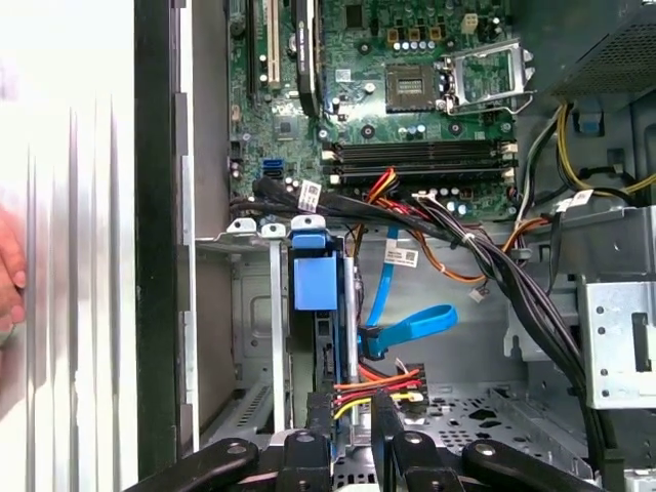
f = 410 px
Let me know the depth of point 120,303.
36.7 centimeters
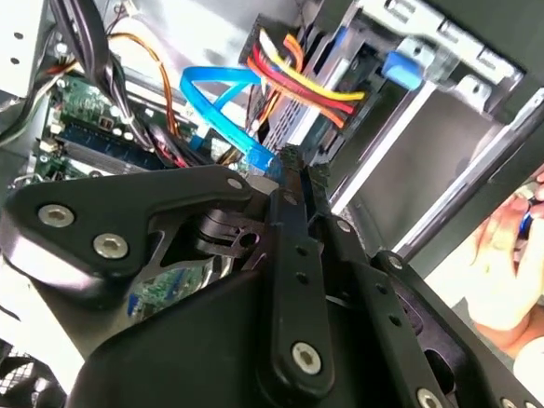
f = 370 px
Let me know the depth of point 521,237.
40.3 centimeters
